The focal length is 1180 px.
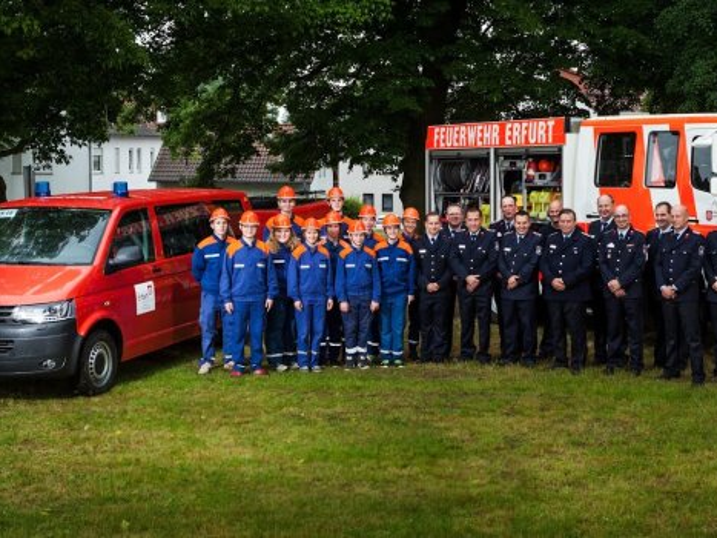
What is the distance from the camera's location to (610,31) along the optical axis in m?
23.3

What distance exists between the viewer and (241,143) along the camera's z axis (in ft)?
91.8

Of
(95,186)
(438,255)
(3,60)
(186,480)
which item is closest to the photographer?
(186,480)

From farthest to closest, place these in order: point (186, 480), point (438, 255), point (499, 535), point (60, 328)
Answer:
point (438, 255), point (60, 328), point (186, 480), point (499, 535)

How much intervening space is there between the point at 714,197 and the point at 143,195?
618 centimetres

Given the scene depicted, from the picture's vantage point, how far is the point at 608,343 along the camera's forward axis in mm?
12144

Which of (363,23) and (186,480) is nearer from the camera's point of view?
(186,480)

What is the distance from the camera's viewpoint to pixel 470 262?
12.9m

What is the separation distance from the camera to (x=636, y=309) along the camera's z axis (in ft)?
39.0

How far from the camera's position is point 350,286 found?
12634 mm

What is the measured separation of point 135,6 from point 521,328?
10.7 metres

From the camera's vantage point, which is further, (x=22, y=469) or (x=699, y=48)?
(x=699, y=48)

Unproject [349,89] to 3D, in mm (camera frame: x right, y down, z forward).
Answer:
(-188, -3684, 24394)

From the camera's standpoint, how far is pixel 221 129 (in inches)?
1058

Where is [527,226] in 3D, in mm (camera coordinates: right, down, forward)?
(1793, -448, 12493)

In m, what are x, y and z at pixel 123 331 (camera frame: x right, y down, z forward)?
(-2.32, 0.61, 11.81)

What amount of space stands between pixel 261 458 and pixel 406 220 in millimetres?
5211

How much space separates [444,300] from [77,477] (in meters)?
5.66

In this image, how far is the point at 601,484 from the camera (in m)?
7.81

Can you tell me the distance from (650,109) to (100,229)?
54.8ft

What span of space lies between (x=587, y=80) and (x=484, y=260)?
43.3ft

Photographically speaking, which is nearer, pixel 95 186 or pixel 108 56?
pixel 108 56

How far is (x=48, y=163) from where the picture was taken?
21419mm
